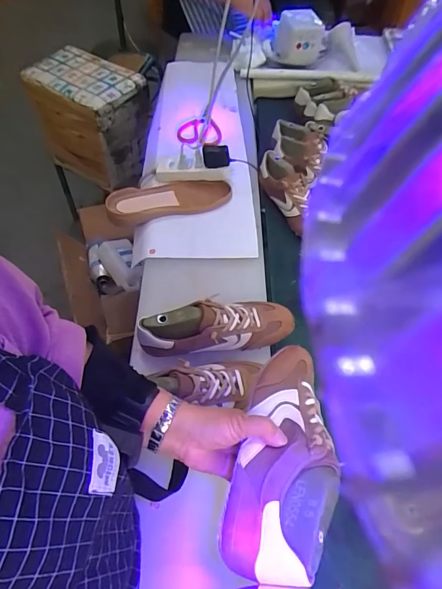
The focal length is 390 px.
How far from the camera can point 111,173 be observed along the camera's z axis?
4.896 feet

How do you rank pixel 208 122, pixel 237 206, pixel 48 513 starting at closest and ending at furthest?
pixel 48 513, pixel 237 206, pixel 208 122

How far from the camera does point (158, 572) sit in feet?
1.63

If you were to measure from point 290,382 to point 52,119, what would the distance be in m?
1.44

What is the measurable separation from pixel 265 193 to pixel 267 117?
1.339 feet

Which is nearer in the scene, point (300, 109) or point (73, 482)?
point (73, 482)

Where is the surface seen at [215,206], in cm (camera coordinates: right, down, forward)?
(-1.3, -19.9, 88.0)

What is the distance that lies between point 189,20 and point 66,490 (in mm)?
1680

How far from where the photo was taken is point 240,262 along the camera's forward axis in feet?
2.58

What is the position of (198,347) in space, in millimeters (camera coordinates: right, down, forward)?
(-37, 88, 641)

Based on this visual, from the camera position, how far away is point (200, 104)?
3.535 ft

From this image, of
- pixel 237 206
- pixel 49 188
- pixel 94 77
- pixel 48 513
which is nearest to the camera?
pixel 48 513

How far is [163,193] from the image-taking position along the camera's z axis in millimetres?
890

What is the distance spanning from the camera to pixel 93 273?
140.3cm

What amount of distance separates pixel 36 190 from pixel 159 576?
2.02 metres

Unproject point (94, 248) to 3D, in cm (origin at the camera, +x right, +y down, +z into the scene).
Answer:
(-46.7, -17.1, 143.4)

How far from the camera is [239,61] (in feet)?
3.89

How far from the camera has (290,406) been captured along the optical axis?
43.1cm

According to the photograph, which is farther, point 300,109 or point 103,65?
point 103,65

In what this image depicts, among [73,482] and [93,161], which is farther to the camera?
[93,161]

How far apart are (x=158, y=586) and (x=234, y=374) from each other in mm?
287

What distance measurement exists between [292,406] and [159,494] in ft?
0.74

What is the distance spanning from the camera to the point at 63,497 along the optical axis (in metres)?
0.26
